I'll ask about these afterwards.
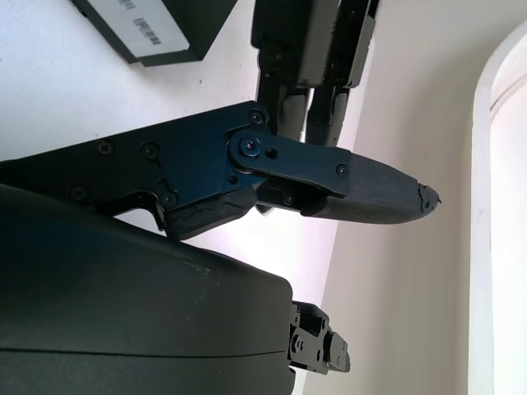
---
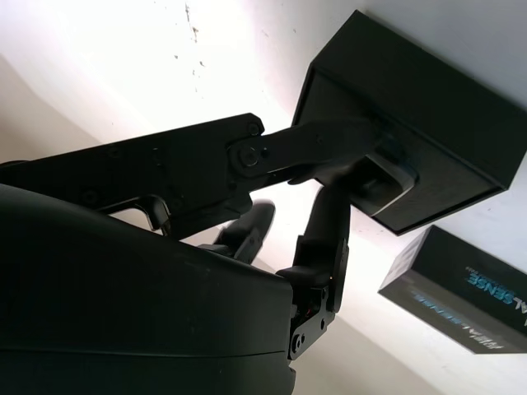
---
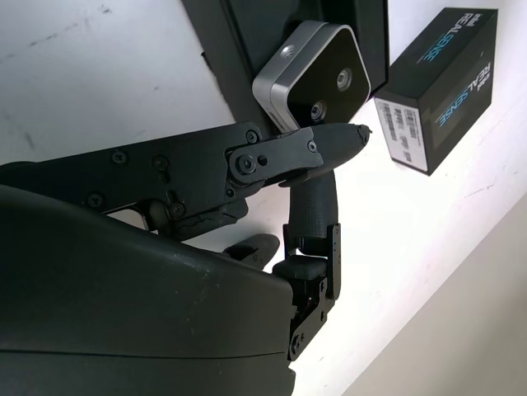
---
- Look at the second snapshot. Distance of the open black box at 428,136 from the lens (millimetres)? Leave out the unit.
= 119
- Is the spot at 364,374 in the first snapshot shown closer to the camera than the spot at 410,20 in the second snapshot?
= no
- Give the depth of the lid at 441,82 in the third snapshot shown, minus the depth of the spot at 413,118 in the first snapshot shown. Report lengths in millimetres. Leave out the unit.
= -751
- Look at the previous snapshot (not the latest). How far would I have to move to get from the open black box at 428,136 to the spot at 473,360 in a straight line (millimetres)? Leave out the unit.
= 411
